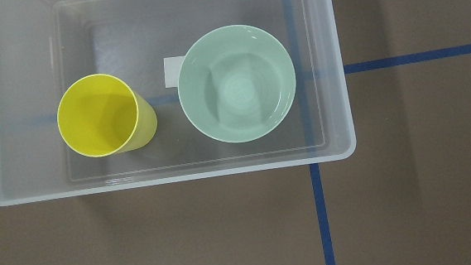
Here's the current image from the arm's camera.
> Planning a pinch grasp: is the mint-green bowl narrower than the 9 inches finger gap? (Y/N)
Y.
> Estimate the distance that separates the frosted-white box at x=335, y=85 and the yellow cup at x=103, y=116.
9.9 inches.
